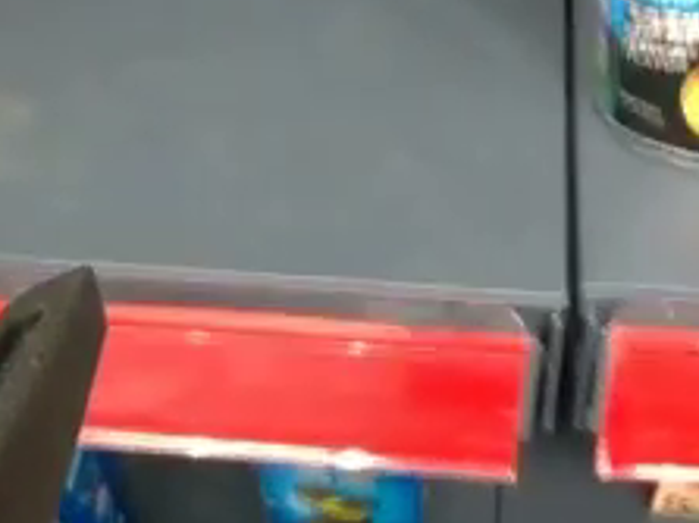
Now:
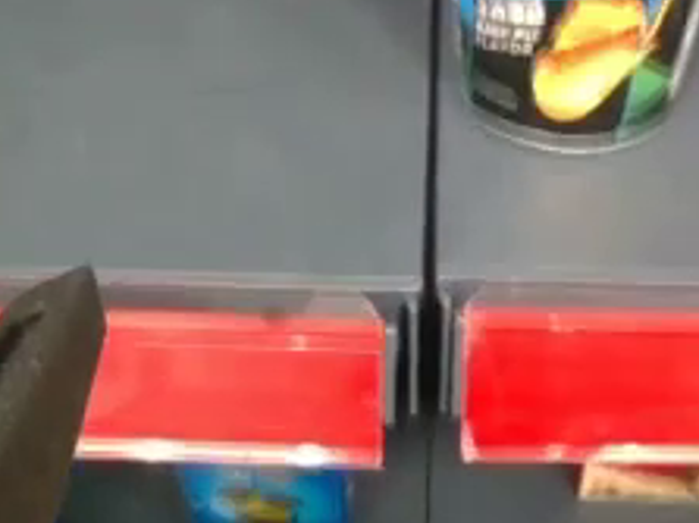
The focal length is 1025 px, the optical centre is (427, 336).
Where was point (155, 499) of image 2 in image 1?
[230, 494]
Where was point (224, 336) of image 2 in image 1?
[366, 344]
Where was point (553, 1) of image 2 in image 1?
out of view
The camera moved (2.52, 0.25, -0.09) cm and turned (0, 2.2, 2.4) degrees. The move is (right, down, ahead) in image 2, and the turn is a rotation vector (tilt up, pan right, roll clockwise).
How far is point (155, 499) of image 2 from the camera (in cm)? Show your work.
In image 1: (230, 494)
Lens distortion: small
Without the rotation = (230, 494) rotated by (0, -2.2, -2.4) degrees = (196, 504)
Disparity in x = 196 - 155 = 41 px
Pixels from centre = 196 - 427 = -231 px
Depth = (focal length × move right - pixels from centre × move ahead) / disparity = (1025 × 2.52 - (-231) × (-0.09)) / 41 = (2583 - 20.79) / 41 = 2562.21 / 41 = 62.5 cm
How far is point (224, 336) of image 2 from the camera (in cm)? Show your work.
In image 1: (366, 344)
Lens distortion: small
Without the rotation = (366, 344) rotated by (0, -2.2, -2.4) degrees = (327, 347)
Disparity in x = 327 - 224 = 103 px
Pixels from centre = 327 - 427 = -100 px
Depth = (focal length × move right - pixels from centre × move ahead) / disparity = (1025 × 2.52 - (-100) × (-0.09)) / 103 = (2583 - 9) / 103 = 2574 / 103 = 25.0 cm
